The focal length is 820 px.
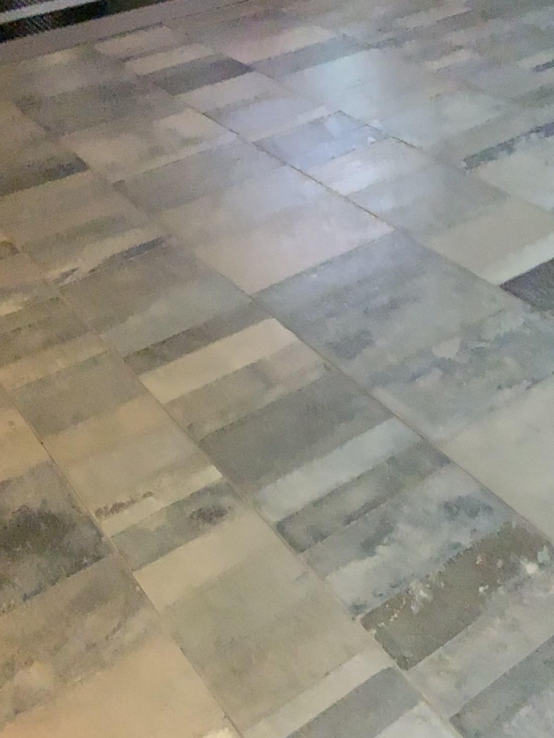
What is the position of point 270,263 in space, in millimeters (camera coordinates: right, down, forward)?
(-21, -338, 2614)

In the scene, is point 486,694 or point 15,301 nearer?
point 486,694

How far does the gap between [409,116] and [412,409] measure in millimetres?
1792

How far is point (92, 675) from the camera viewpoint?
1542 millimetres

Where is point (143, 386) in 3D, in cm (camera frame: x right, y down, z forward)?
(-36, 5, 218)

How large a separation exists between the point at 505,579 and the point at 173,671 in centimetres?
68

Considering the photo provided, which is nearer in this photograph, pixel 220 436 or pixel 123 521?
pixel 123 521

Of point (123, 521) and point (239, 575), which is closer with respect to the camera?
point (239, 575)

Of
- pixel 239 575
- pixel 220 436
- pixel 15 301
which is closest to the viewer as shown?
pixel 239 575

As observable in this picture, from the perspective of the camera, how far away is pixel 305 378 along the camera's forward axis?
2174 mm

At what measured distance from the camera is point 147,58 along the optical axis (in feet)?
13.6

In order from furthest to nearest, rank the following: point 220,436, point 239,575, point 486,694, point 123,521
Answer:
1. point 220,436
2. point 123,521
3. point 239,575
4. point 486,694

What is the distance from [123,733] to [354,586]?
0.52m

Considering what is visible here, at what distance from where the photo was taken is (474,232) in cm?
270

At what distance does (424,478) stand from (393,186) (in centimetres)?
142

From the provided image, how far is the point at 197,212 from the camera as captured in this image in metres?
2.88

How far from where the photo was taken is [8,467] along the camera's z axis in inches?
77.8

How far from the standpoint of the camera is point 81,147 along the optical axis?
3.35 meters

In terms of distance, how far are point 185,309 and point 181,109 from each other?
60.0 inches

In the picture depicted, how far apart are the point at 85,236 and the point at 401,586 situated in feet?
5.59

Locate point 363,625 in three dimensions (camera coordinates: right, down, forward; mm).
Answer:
(167, 499, 1602)

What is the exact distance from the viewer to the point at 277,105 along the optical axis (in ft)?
11.8

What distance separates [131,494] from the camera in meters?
1.89
